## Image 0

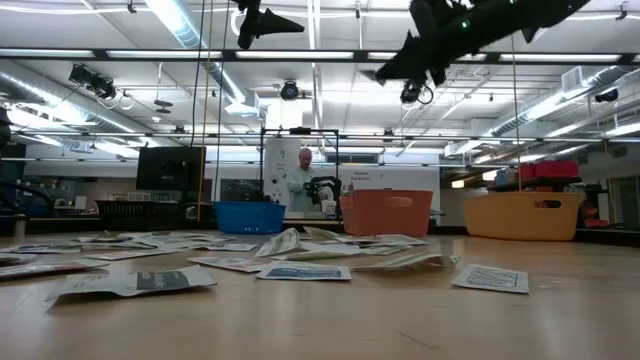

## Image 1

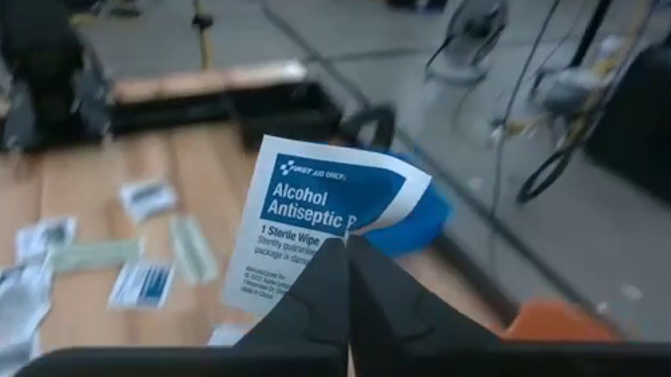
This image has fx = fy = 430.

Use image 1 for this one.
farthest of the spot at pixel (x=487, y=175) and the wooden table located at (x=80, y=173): the spot at pixel (x=487, y=175)
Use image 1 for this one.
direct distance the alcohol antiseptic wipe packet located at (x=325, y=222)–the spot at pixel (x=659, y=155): 246 cm
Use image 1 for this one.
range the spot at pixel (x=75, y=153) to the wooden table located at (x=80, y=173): 5 cm
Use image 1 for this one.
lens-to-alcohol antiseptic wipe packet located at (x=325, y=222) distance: 12 cm
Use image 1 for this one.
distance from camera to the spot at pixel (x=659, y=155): 207 cm
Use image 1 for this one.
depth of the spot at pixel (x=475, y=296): 43 cm
